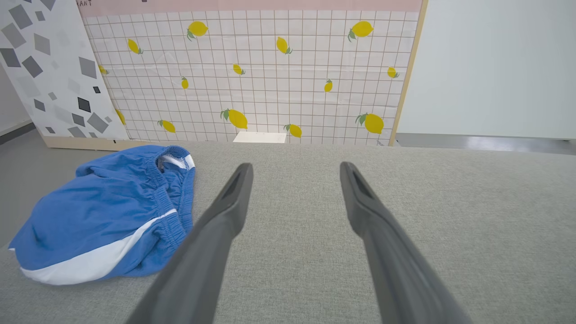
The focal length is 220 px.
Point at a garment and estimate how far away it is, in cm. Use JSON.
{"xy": [106, 227], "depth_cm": 22.6}
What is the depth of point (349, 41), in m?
0.79
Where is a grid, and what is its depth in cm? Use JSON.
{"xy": [279, 96], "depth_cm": 91.2}
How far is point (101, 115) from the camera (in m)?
1.05
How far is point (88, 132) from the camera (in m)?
1.12
